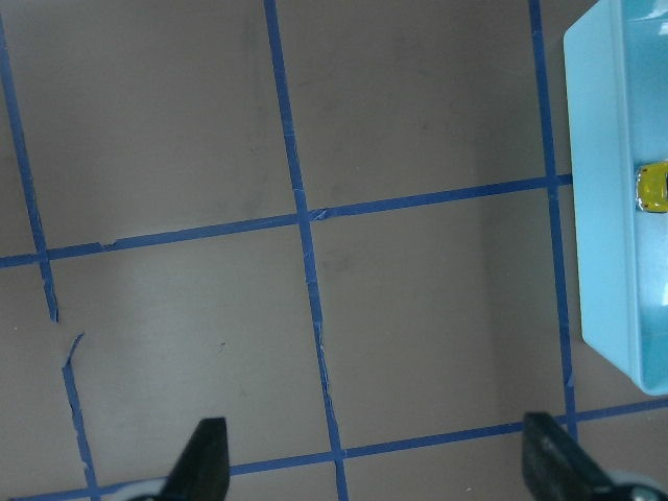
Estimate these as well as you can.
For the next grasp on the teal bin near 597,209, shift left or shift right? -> Right
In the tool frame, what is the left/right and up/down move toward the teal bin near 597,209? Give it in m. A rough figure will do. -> Right 0.21m, up 0.06m
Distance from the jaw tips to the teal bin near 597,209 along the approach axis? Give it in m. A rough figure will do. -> Approximately 0.26m
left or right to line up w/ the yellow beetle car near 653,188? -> Right
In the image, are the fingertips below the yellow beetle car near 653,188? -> Yes
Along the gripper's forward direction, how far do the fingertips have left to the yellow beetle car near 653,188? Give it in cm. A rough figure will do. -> Approximately 29cm
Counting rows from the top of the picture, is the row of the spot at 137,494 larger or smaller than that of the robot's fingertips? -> Larger
